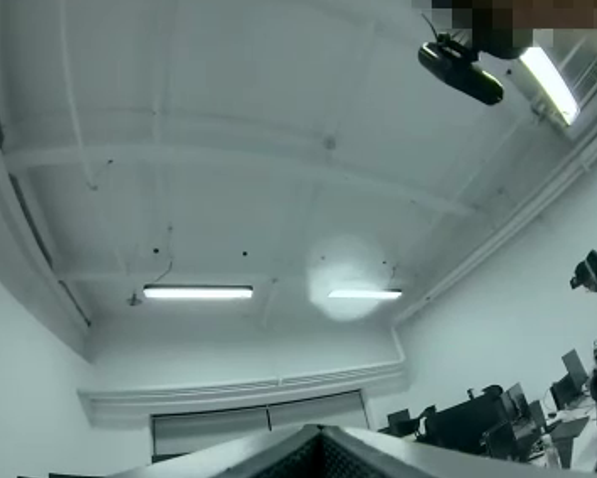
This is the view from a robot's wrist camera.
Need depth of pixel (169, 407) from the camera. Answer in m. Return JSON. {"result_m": 2.992}
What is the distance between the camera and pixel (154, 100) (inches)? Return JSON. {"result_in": 73.8}
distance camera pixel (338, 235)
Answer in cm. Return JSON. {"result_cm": 331.5}
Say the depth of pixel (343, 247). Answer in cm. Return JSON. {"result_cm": 349.3}
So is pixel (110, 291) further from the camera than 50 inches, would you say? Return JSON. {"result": true}
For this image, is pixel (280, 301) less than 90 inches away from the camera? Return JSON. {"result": false}
